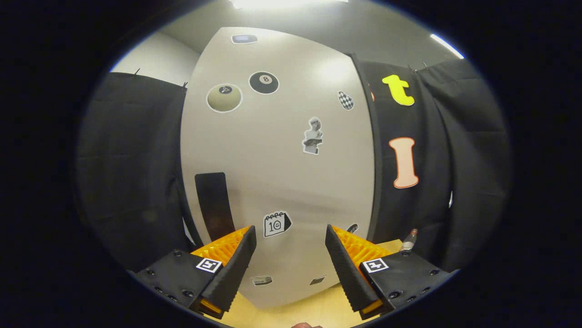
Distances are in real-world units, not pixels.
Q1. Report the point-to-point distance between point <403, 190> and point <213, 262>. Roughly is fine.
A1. 0.81 m.

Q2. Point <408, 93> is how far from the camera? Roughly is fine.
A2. 0.55 m.

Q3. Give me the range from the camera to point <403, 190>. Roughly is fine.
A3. 0.60 m.

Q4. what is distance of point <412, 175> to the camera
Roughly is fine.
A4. 0.59 m.

